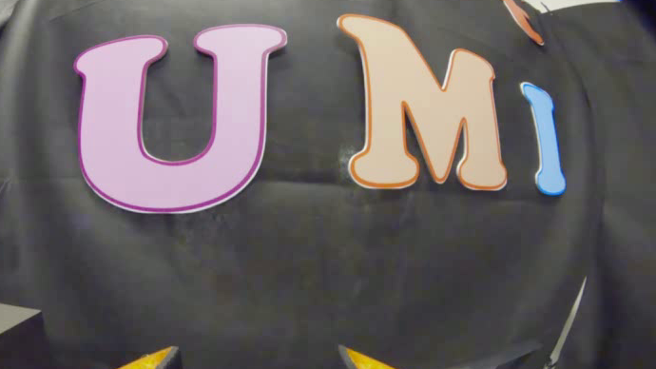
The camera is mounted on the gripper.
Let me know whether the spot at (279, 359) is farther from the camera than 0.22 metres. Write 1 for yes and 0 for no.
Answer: 1
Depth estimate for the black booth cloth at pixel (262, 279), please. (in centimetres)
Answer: 38.7
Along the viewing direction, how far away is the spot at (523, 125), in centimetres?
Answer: 55.5
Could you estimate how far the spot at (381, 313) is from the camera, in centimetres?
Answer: 43.1
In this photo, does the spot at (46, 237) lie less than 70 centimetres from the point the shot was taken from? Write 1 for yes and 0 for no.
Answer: 1
